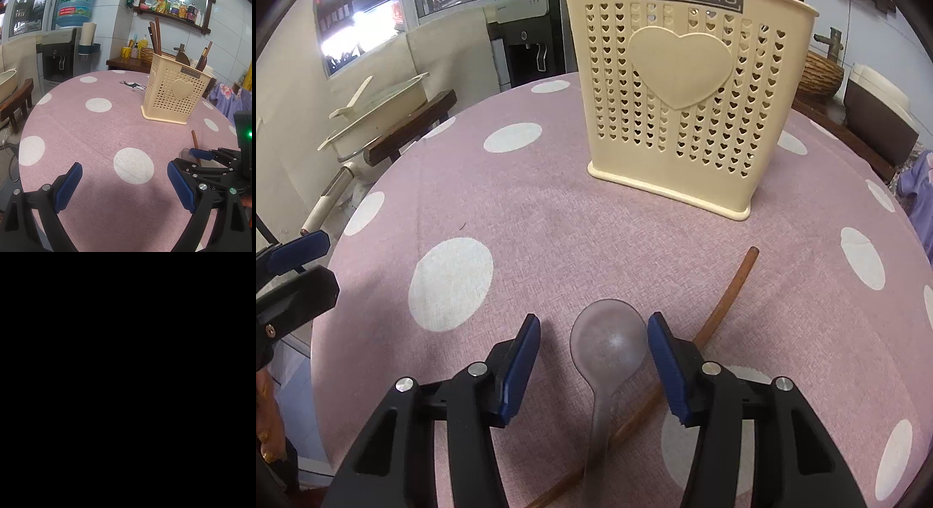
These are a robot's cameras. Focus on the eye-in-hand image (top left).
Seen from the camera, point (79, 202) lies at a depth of 12.7 cm.
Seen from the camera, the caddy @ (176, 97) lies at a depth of 25.0 cm.
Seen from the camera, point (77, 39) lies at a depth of 57.4 cm.
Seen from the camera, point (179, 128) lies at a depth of 29.1 cm.
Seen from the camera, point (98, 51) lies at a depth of 73.9 cm.
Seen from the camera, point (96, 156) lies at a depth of 18.9 cm.
